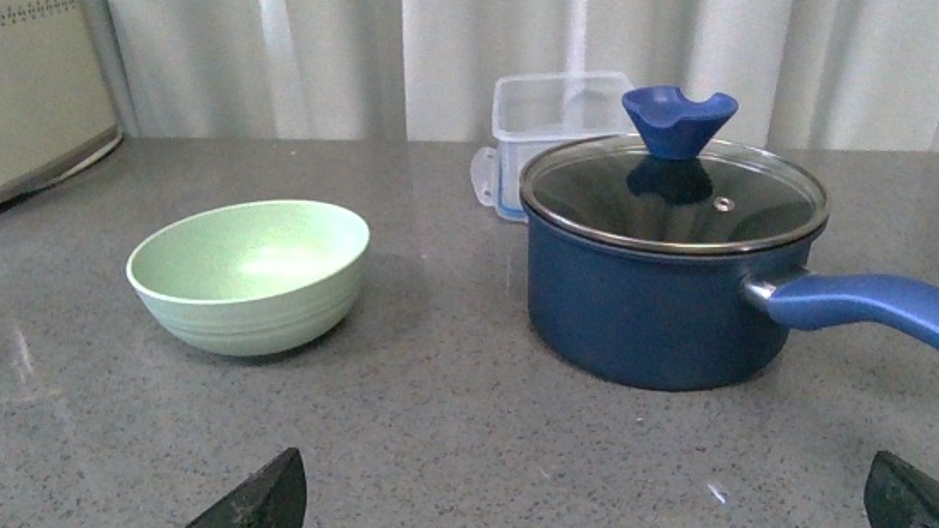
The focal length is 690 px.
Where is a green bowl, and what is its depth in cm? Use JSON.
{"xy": [251, 275], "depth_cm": 44.4}
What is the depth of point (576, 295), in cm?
34.7
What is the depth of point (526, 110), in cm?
70.5
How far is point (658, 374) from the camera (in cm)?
35.1
